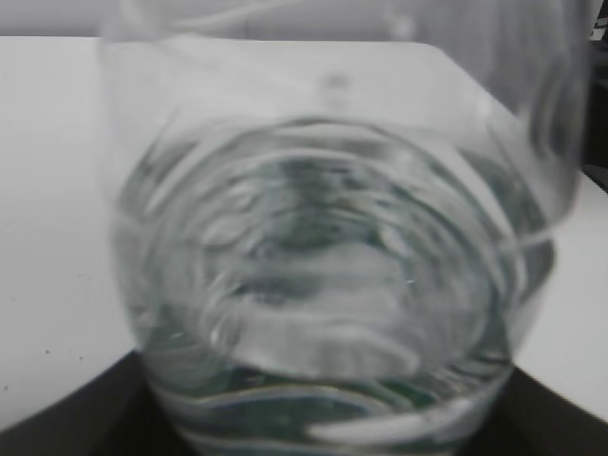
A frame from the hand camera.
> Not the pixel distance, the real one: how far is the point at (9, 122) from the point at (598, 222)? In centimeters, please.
35.4
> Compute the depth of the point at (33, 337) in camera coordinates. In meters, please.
0.165
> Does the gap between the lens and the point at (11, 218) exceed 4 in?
yes
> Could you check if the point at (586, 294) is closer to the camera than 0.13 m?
no
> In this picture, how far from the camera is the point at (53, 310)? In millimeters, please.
176
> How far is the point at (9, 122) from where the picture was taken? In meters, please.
0.307
